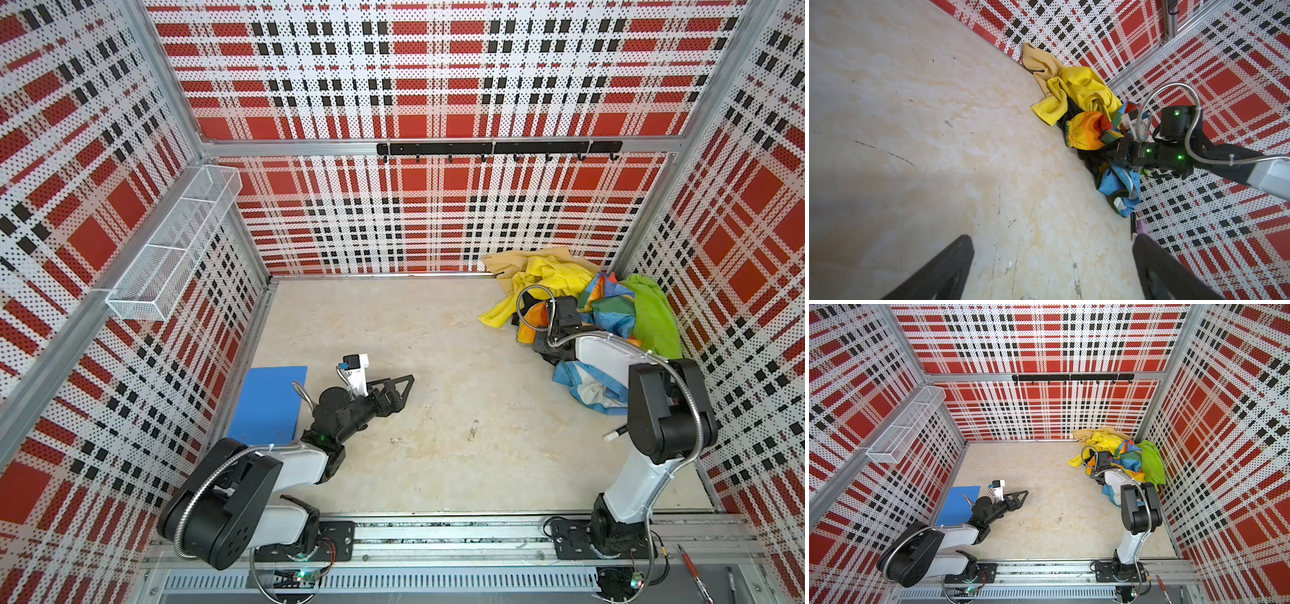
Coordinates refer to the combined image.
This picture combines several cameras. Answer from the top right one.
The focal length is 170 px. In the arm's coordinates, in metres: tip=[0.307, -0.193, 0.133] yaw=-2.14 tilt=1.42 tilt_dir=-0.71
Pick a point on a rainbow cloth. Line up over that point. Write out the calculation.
Rainbow cloth: pixel (1084, 130)
Going straight down, the gripper lands at: (953, 295)
Error right in the image: about 0.175 m
Error up in the image: about 0.353 m
Image right, in the arm's axes = (cos(yaw), sin(yaw)) = (cos(-2.14), sin(-2.14)) = (-0.539, -0.842)
Image up, in the arm's axes = (-sin(yaw), cos(yaw)) = (0.842, -0.539)
Move = error right * image right + error up * image up = 0.175 * (-0.539, -0.842) + 0.353 * (0.842, -0.539) = (0.203, -0.338) m
Goal = tip + move = (0.307, -0.193) + (0.203, -0.338) = (0.510, -0.531) m
Length of the move = sqrt(0.203^2 + (-0.338)^2) = 0.394 m
Already lined up (within 0.02 m)? 0.394 >= 0.02, so no
